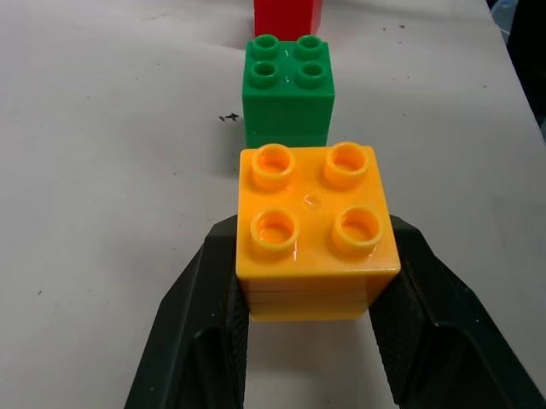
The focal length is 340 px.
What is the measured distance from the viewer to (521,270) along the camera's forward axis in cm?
10.9

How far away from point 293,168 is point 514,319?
0.273ft

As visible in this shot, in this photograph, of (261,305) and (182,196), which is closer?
(261,305)

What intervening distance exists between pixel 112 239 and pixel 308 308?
0.073 meters

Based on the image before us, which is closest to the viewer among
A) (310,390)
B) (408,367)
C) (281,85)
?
(408,367)

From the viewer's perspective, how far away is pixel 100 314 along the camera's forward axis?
0.102 metres

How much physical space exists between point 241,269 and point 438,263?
4.1cm

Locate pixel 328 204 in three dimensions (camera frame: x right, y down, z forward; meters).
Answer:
(0.012, 0.000, 0.074)

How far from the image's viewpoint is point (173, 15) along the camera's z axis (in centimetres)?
19.8

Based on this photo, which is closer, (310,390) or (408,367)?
(408,367)

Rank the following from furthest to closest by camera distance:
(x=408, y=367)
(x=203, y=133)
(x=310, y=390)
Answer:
(x=203, y=133)
(x=310, y=390)
(x=408, y=367)

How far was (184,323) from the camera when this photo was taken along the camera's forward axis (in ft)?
0.192

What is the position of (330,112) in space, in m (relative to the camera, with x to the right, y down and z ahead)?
(0.020, -0.032, 0.117)

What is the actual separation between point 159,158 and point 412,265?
105 millimetres

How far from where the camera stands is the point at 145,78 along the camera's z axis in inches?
6.55

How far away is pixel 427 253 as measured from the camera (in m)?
0.073

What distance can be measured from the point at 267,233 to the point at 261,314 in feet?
0.096

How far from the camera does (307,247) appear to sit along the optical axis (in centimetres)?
6.9

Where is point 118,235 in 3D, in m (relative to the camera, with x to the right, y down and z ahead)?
(-0.054, 0.011, 0.117)

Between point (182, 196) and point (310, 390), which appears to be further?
point (182, 196)

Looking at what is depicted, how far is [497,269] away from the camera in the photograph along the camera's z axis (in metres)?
0.109

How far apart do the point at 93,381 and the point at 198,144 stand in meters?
0.091

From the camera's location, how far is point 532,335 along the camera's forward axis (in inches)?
3.78
